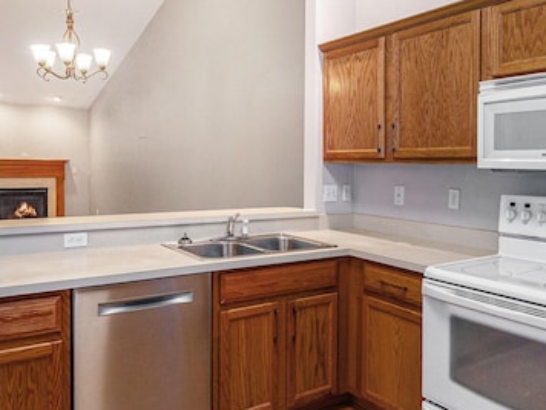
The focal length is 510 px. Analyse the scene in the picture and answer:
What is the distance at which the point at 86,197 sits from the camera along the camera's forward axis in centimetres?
927

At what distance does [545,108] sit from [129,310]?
1824 mm

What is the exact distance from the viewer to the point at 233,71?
4567 mm

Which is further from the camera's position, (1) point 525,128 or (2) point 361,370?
(2) point 361,370

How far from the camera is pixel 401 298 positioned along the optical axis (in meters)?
2.39

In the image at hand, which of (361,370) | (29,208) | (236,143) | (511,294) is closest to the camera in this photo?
(511,294)

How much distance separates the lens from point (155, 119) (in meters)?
6.23

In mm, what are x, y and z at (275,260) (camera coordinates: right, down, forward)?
(9, 258, 2431)

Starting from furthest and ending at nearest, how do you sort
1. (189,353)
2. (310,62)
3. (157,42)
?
(157,42) > (310,62) > (189,353)

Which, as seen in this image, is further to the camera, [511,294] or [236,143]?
[236,143]

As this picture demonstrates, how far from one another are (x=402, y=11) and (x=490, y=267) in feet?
5.51

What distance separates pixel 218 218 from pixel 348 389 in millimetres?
1142

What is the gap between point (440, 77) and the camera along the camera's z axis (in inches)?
97.3

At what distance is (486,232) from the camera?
2644 millimetres

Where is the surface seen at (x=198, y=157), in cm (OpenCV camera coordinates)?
(-76, -48, 517)

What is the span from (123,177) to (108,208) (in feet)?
3.48

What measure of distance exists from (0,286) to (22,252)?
65 centimetres

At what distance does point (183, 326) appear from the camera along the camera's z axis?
7.20 feet

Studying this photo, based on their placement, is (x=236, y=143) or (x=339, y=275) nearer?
(x=339, y=275)

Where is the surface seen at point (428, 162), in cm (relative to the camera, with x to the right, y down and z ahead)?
(77, -21, 256)

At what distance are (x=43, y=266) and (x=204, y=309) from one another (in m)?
0.70

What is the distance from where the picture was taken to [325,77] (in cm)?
316

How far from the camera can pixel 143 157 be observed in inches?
261
